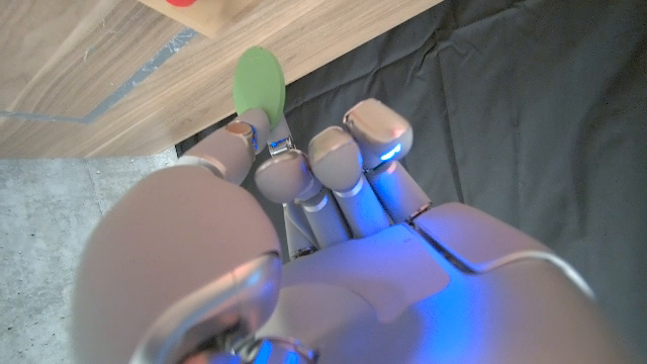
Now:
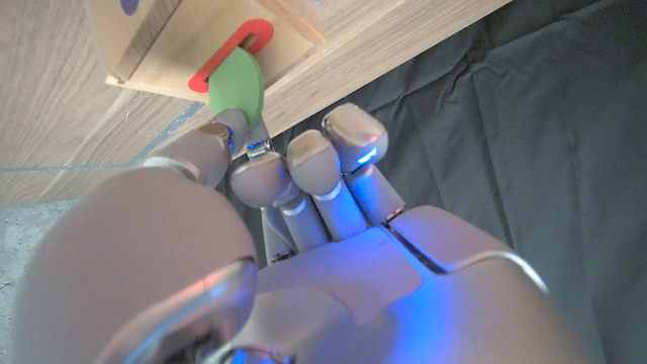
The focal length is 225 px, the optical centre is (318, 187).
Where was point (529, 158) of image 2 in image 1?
[481, 131]
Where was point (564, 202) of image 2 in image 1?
[507, 171]
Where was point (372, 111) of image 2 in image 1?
[348, 83]
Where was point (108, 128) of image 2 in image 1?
[62, 68]
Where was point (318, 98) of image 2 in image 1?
[296, 64]
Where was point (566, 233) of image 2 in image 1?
[507, 198]
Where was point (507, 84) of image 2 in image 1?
[467, 63]
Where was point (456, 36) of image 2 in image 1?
[426, 14]
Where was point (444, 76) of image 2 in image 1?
[414, 52]
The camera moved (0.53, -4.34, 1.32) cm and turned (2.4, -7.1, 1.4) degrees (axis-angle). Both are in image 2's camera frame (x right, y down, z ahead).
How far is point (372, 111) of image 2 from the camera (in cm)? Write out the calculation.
Match in image 1: (348, 83)
Lens distortion: small, but non-square pixels can throw off triangulation
Depth by eye ≈ 47.4 cm
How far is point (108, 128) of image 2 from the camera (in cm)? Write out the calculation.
Match in image 1: (62, 68)
Lens distortion: small, but non-square pixels can throw off triangulation
Depth by eye ≈ 32.0 cm
